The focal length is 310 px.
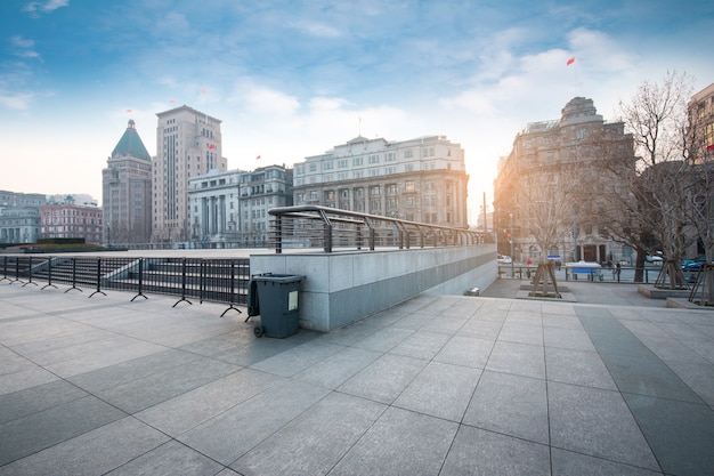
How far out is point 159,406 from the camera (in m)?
3.55

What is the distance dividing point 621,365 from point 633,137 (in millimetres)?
23034

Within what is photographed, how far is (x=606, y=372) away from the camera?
14.3 ft

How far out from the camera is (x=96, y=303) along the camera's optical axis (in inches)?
392

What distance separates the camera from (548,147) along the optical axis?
59312mm

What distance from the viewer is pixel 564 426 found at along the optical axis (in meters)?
3.10

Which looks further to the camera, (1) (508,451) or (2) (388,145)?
(2) (388,145)

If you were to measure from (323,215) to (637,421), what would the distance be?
18.5 feet

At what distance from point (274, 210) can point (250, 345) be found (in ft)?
10.1

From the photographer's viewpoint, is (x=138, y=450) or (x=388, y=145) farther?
(x=388, y=145)

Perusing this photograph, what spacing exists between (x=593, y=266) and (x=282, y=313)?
29.6 meters

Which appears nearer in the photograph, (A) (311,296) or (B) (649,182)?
(A) (311,296)

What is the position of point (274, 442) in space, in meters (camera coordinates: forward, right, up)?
(2.90, -0.77, -1.89)

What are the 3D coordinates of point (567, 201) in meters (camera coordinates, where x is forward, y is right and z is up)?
(23.11, 15.58, 2.70)

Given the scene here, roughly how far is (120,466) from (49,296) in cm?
1278

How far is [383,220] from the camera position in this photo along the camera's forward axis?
920cm

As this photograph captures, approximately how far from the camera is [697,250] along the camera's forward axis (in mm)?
53625

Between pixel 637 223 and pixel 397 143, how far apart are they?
184 feet

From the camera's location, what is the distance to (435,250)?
12367mm

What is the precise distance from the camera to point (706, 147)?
1611 cm

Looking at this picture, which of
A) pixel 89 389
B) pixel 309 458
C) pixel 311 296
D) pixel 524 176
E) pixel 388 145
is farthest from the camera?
pixel 388 145

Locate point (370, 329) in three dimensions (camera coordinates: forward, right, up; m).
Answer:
(6.66, 0.28, -1.95)

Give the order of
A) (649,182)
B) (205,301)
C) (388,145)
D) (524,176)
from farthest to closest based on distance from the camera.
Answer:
(388,145), (524,176), (649,182), (205,301)
